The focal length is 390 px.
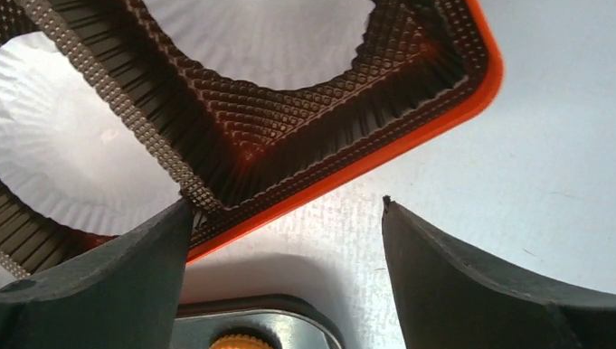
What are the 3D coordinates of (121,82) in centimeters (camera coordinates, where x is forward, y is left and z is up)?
(12.9, 6.4, 3.1)

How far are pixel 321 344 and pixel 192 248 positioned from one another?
0.458 ft

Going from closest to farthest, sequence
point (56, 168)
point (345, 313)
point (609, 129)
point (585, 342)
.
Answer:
1. point (585, 342)
2. point (609, 129)
3. point (56, 168)
4. point (345, 313)

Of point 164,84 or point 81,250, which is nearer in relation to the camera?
point 164,84

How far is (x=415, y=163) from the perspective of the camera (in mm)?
182

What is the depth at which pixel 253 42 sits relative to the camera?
160 millimetres

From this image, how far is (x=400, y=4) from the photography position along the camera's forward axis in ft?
0.49

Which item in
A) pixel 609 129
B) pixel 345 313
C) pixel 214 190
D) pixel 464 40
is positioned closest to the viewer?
pixel 464 40

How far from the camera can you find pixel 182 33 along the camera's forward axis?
0.526 feet

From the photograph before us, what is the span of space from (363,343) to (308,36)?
18.5 cm

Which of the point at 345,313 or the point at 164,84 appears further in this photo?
the point at 345,313

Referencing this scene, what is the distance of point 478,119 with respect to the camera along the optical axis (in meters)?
0.17

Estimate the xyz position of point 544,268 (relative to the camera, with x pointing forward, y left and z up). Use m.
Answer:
(0.205, -0.121, -0.048)

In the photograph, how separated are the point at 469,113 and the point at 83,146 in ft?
0.58

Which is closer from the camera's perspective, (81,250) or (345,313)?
(81,250)

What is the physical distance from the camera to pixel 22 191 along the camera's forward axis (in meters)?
0.18

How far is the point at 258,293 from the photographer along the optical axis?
0.23 m

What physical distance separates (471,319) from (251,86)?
124 mm

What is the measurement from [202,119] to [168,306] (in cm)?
7.6

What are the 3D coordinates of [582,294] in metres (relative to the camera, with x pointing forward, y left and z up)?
(0.070, -0.048, -0.021)

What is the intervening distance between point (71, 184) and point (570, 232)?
24.9 centimetres

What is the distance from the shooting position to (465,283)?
0.08 meters

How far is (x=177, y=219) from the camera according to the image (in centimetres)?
12.8
